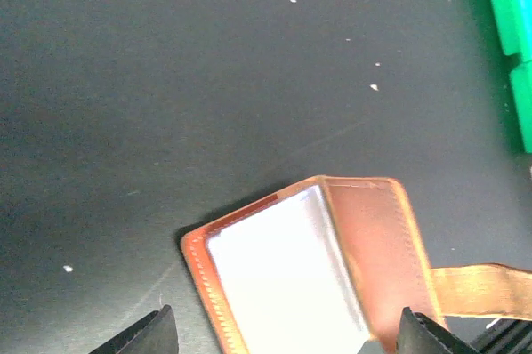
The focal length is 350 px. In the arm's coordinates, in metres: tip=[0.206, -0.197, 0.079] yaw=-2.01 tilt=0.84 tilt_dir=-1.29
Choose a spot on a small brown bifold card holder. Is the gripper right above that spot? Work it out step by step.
Small brown bifold card holder: at (309, 273)
Spot straight below the gripper: (181, 294)
Error right in the picture: about 0.061 m
Error up in the picture: about 0.006 m
Picture right, in the arm's axes = (cos(yaw), sin(yaw)) = (cos(-2.01), sin(-2.01)) = (-0.425, -0.905)
Picture up, in the arm's axes = (-sin(yaw), cos(yaw)) = (0.905, -0.425)
Move = error right * picture right + error up * picture up = 0.061 * (-0.425, -0.905) + 0.006 * (0.905, -0.425) = (-0.020, -0.058) m
Target = tip + move = (0.206, -0.197) + (-0.020, -0.058) = (0.186, -0.255) m
Distance to move = sqrt((-0.020)^2 + (-0.058)^2) = 0.061 m
Lined up (within 0.02 m)? 0.061 >= 0.02, so no
